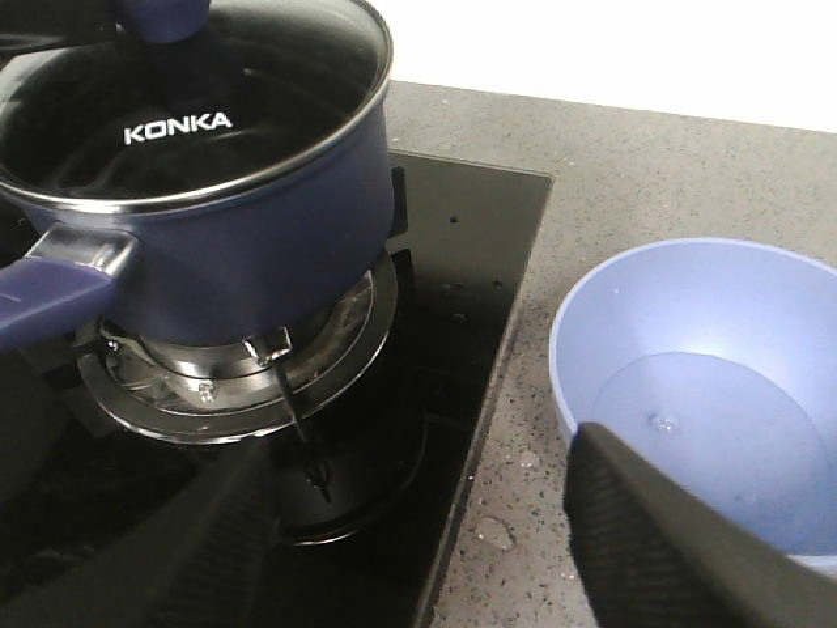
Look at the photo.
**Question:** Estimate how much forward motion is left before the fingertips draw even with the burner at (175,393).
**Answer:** 7.4 in.

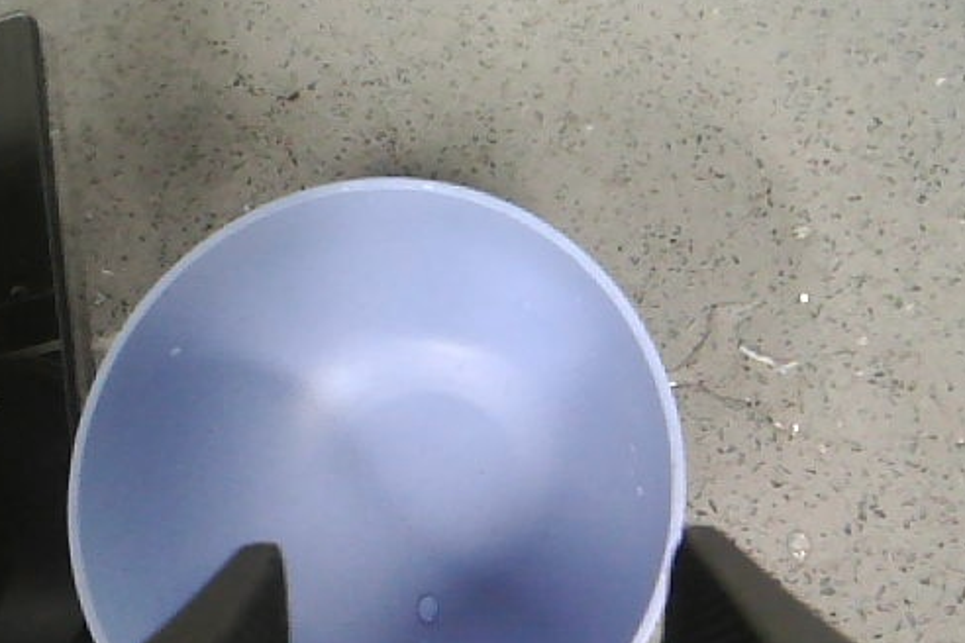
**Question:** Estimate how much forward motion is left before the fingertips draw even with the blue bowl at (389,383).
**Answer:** 7.3 in.

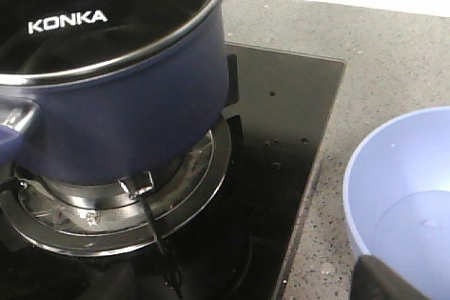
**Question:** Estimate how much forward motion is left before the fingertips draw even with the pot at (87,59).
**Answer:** 4.5 in.

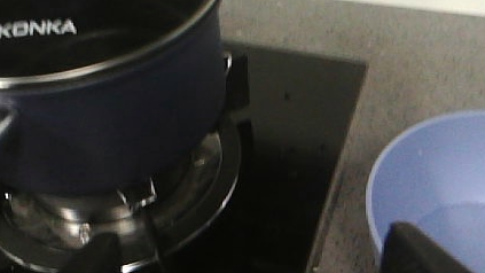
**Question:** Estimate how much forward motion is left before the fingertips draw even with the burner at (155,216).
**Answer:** 8.2 in.

